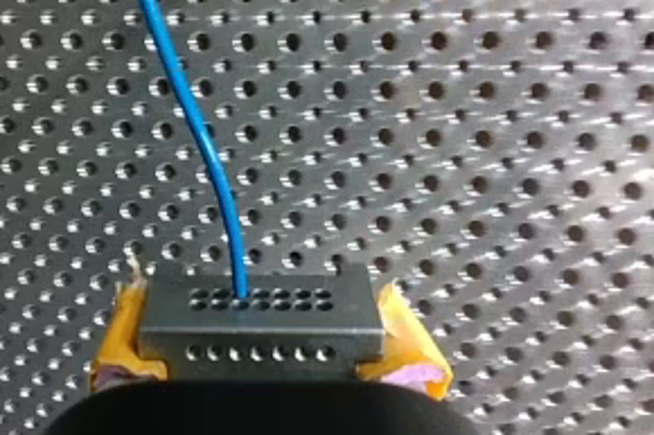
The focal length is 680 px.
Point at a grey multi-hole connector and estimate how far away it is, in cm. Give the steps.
Pixel: (292, 334)
Opposite edges: (140, 325), (379, 322)
Size in the image = sqrt((379 - 140)^2 + (325 - 322)^2) = 239 px
True size: about 4.3 cm
Depth = focal length * true size / size in the image = 680 * 4.3 / 239 = 12.2 cm
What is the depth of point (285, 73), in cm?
29.3
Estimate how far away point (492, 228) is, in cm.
29.6
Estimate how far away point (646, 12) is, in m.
0.259
